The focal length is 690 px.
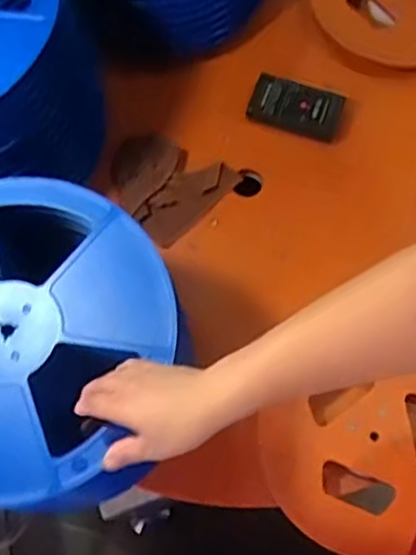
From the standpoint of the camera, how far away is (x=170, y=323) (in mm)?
655

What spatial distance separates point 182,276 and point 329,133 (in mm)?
290

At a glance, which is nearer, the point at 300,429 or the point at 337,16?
the point at 300,429

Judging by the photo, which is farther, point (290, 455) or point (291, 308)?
point (291, 308)

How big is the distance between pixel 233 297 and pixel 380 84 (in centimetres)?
36.7

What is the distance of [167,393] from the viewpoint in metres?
0.52

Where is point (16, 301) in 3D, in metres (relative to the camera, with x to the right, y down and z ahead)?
(-0.186, 0.023, 0.671)

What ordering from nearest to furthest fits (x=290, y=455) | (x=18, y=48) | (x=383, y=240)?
(x=18, y=48)
(x=290, y=455)
(x=383, y=240)

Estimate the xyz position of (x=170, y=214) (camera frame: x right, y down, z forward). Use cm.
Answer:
(-5.0, -8.4, 92.9)

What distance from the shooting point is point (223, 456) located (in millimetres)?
805

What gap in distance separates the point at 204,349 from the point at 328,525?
28.6 cm

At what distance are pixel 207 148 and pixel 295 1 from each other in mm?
239

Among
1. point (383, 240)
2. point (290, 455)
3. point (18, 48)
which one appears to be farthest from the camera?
point (383, 240)

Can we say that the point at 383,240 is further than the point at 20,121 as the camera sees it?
Yes

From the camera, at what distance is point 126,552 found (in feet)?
4.06

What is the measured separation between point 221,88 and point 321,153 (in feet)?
0.55

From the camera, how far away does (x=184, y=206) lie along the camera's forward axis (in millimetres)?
932

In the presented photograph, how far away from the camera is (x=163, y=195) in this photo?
0.93m

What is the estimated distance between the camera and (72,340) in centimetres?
65.7

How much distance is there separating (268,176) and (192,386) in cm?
50.3

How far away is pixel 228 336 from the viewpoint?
932 mm

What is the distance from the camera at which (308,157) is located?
0.96 m

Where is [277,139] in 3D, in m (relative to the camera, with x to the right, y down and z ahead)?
(0.098, -0.192, 0.963)
